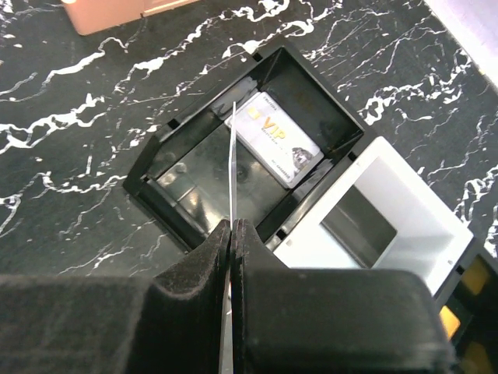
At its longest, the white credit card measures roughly 9.3 cm.
